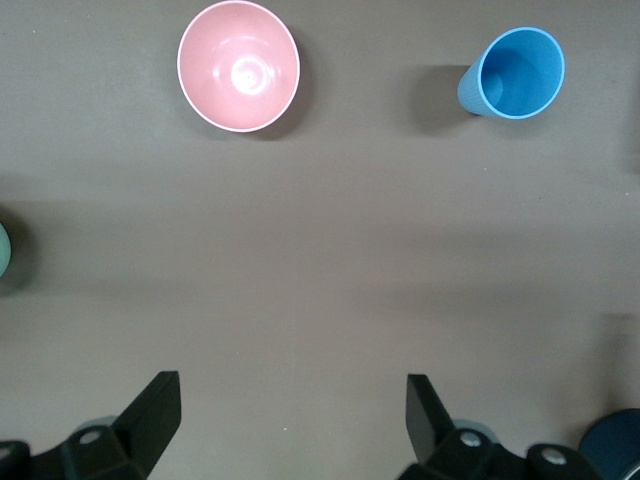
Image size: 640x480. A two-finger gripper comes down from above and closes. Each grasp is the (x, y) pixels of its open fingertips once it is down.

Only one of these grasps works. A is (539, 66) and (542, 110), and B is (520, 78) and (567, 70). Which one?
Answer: B

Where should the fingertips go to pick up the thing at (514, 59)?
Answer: [[450, 108], [495, 83]]

